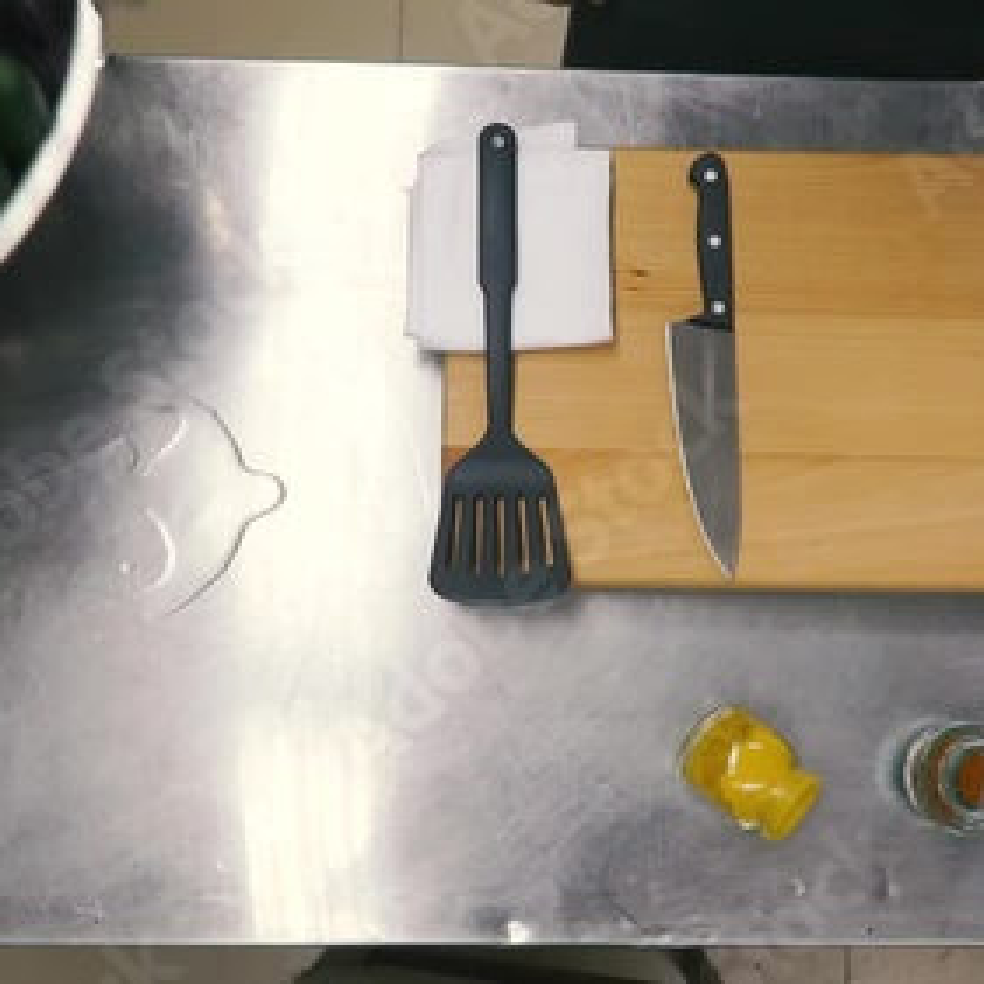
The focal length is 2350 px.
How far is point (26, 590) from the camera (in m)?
1.714
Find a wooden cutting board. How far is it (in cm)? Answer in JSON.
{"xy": [943, 369], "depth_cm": 171.6}
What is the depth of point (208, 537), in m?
1.728
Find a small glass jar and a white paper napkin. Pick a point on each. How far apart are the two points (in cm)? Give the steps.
Small glass jar: at (747, 772), depth ~ 167.4 cm
White paper napkin: at (541, 243), depth ~ 171.0 cm
Difference across the image ~ 40.8 cm
Depth difference = 171.0 - 167.4 = 3.6 cm
Total distance = sqrt(difference across the image**2 + depth difference**2) = sqrt(40.8**2 + 3.6**2) = 41.0 cm
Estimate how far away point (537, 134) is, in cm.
173.9
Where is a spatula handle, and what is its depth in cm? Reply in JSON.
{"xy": [499, 271], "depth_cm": 169.6}
